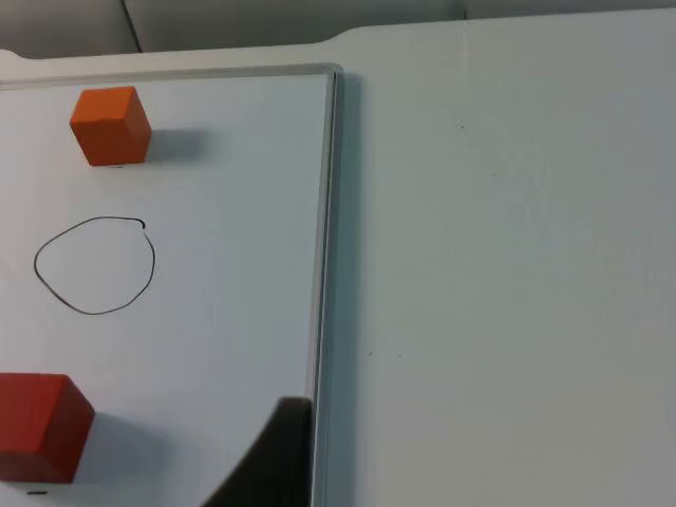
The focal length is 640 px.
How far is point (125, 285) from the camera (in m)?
0.495
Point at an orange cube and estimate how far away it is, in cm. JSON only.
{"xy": [109, 126], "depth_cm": 55.6}
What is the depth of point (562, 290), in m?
0.464
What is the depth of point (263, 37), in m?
0.781
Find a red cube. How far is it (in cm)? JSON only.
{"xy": [37, 426], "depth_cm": 36.2}
